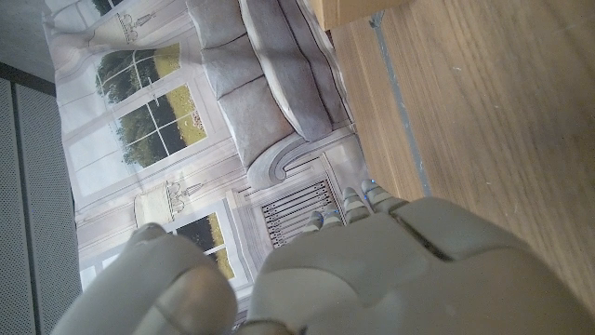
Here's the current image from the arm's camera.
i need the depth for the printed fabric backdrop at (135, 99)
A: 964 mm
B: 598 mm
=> B
